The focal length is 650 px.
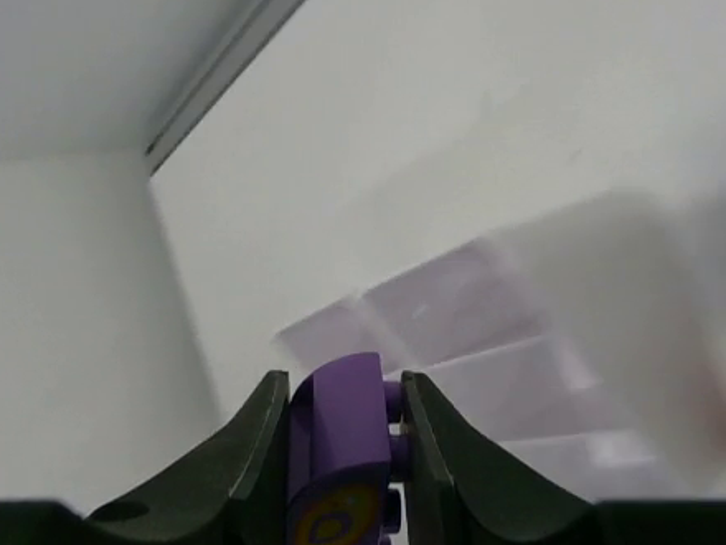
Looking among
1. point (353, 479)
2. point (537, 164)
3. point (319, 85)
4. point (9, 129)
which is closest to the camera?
point (353, 479)

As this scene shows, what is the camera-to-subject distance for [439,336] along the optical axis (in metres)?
0.325

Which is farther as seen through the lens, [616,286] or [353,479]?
[616,286]

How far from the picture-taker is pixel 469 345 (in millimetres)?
314

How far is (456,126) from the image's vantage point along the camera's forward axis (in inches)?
16.79

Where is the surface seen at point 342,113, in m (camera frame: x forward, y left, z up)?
(0.515, 0.016, 0.125)

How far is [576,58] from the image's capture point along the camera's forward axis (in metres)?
0.351

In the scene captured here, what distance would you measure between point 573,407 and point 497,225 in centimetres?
16.0

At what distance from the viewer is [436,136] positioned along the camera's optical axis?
441 millimetres

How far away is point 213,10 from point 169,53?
8.0 cm

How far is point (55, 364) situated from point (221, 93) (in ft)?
1.375

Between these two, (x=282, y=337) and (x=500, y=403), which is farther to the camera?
(x=282, y=337)

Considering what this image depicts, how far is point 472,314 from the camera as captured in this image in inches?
12.09

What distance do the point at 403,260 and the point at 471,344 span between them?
188 mm

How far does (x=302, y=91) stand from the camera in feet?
1.797

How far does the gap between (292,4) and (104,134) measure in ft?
1.260

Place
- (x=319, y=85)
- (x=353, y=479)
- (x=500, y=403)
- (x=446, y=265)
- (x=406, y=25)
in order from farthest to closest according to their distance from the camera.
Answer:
1. (x=319, y=85)
2. (x=406, y=25)
3. (x=500, y=403)
4. (x=446, y=265)
5. (x=353, y=479)

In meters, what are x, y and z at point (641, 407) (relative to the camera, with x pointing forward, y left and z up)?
(0.270, -0.117, -0.057)

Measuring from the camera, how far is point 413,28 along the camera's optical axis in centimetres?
43.7

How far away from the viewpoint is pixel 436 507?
77 mm

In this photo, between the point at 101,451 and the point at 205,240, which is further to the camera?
the point at 101,451

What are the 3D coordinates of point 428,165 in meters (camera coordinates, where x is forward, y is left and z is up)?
(0.455, -0.045, 0.074)

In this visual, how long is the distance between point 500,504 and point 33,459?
846mm
